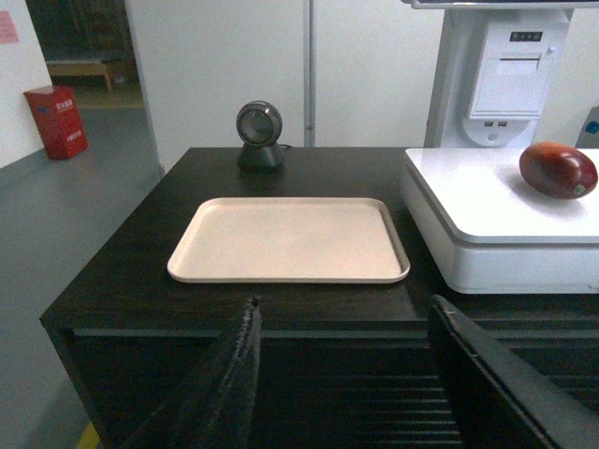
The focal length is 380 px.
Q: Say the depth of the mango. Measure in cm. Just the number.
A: 41.9
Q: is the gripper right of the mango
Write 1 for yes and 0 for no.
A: 0
